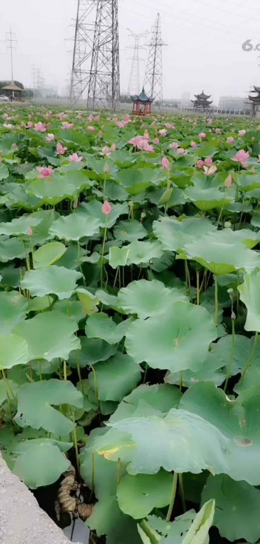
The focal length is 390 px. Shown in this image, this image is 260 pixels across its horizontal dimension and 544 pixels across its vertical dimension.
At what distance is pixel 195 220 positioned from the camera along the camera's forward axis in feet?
5.82

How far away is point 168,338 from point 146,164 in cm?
179

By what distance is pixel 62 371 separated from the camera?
143 centimetres

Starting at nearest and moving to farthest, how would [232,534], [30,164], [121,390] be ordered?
1. [232,534]
2. [121,390]
3. [30,164]

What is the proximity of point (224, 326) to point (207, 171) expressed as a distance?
1017 mm

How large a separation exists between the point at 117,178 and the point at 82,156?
0.62m

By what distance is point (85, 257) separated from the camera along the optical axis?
1.77 m

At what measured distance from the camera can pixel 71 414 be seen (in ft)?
3.92

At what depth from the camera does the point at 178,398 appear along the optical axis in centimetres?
110

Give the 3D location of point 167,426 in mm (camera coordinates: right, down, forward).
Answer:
(70, 287, 727)

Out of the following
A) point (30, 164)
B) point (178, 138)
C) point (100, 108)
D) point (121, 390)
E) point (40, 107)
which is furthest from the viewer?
point (100, 108)

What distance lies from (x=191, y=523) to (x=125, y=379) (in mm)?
516

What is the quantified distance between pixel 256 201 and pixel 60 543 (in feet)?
7.05

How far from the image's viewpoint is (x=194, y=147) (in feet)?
12.7

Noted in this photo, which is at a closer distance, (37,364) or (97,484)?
(97,484)

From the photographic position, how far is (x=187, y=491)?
0.94m

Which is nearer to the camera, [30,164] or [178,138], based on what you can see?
[30,164]

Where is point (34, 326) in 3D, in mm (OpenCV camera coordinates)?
(-301, 173, 1235)

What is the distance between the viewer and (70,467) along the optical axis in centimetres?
110

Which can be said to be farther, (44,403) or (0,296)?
(0,296)

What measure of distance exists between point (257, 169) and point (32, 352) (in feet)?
7.34

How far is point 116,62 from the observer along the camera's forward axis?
79.0ft

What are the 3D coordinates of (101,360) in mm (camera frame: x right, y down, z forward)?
(-98, 302, 1334)
